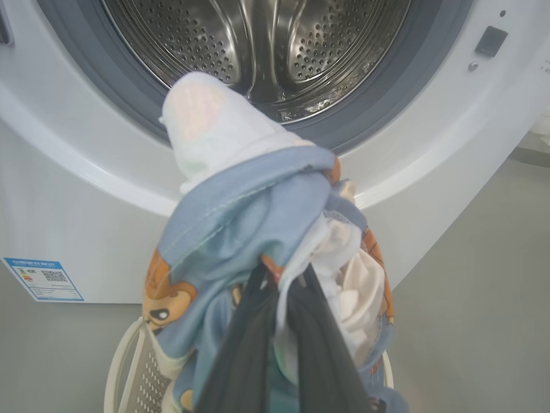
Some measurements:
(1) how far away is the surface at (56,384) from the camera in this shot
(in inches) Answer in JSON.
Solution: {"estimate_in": 15.0}
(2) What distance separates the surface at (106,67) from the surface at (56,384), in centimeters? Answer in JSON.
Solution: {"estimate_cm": 42.0}
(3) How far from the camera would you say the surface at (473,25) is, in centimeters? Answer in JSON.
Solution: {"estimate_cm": 23.5}
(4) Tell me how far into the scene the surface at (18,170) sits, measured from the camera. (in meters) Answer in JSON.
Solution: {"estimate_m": 0.274}
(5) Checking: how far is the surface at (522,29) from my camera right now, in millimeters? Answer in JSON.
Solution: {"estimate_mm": 234}
